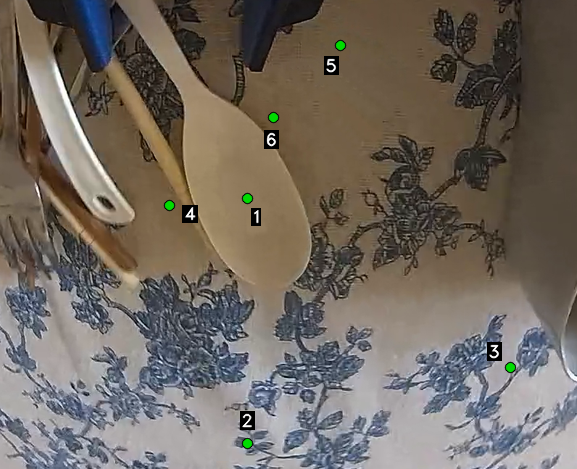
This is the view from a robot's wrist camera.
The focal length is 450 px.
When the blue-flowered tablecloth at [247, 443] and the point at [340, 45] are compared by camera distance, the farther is the blue-flowered tablecloth at [247, 443].
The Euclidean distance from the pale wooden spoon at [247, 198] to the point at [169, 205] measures 3 cm.
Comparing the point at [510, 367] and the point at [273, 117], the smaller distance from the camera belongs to the point at [273, 117].
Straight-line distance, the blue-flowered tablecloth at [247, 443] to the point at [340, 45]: 18 cm.
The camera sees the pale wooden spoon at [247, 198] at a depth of 14 cm.
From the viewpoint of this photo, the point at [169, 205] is 15 cm away.
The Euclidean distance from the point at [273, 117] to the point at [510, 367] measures 15 cm.
